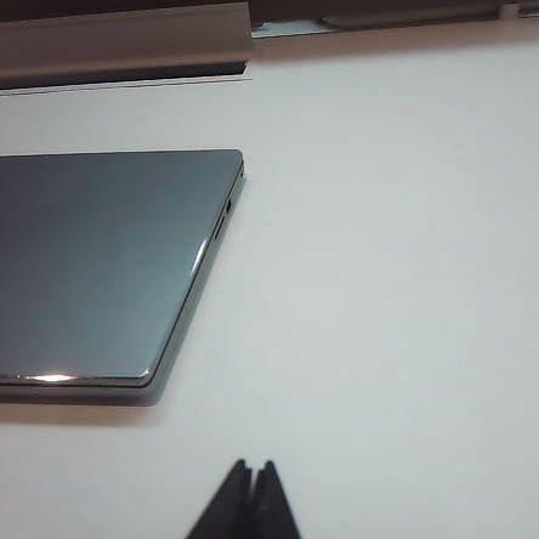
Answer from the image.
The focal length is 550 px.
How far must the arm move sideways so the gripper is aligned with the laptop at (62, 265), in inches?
5.4 inches to the left, roughly.

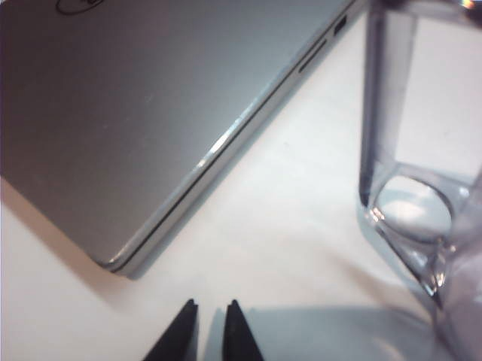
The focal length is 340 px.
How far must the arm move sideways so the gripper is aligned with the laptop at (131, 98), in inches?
2.0 inches to the left, roughly.

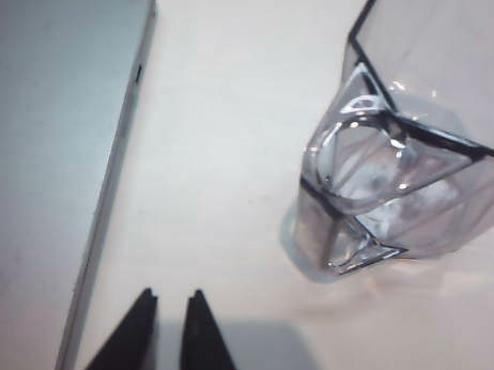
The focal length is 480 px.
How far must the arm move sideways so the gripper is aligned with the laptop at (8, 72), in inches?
4.1 inches to the left, roughly.

